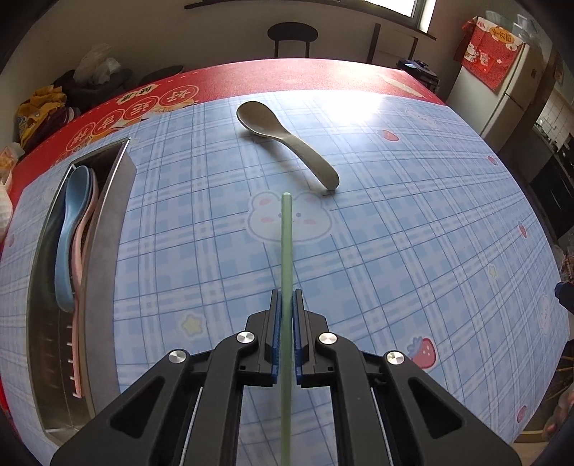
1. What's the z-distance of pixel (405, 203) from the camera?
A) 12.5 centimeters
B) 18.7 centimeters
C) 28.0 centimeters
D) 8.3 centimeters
B
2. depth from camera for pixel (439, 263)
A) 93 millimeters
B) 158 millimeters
B
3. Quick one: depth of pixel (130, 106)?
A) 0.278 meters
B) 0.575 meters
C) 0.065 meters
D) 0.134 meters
A
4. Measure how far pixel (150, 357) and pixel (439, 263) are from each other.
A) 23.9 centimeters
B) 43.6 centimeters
A
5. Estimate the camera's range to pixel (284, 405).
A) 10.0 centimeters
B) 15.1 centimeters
A
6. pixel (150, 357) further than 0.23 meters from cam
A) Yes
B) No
B
